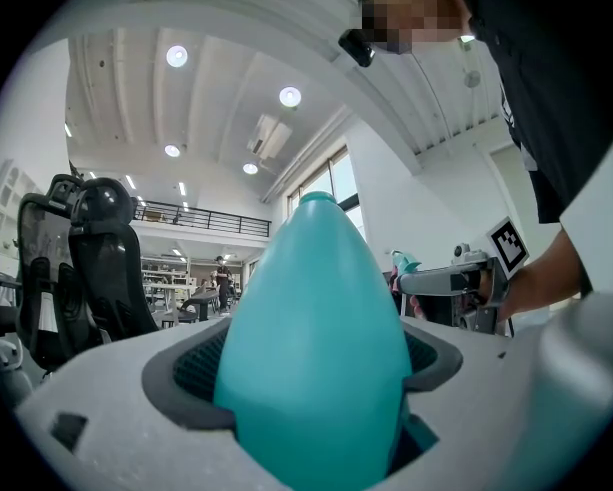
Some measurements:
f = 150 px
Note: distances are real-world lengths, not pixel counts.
The distance from pixel x=228, y=119 to pixel x=421, y=187 is 5.18 m.
Out of pixel x=243, y=169 and pixel x=375, y=205, the one further from the camera is pixel x=243, y=169.
The segment joining pixel x=243, y=169 and pixel x=375, y=205 has a length of 4.69 m.
Looking at pixel x=421, y=187 and pixel x=281, y=191, the one further back is pixel x=281, y=191.
The camera's distance to pixel x=228, y=119 is greater than its distance to pixel x=391, y=178 by 1.02 m.
The distance between the lens and pixel x=373, y=210 is 2.68 m.
